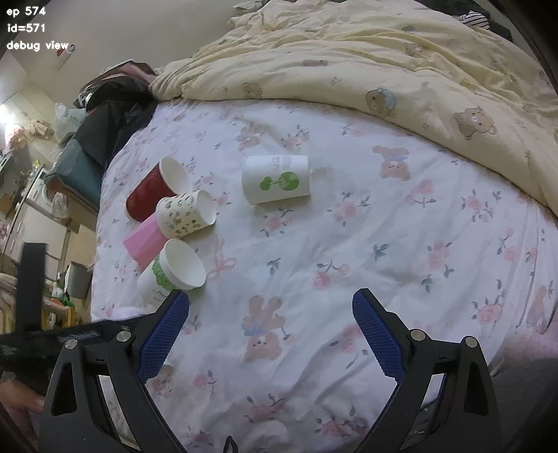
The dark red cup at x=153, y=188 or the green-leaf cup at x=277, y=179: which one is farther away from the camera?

the dark red cup

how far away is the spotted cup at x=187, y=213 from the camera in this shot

28 cm

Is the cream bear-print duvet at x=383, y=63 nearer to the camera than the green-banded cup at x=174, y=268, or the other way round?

the green-banded cup

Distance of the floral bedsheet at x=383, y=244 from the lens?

21 cm

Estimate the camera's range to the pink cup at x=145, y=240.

29 cm

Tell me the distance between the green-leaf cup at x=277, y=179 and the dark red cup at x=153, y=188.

21 cm

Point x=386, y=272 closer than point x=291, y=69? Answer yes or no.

yes

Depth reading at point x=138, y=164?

50 cm

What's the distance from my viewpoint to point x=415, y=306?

17 cm

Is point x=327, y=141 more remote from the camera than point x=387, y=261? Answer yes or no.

yes

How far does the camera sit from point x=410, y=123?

24 cm

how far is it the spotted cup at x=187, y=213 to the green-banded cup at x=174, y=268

8 cm

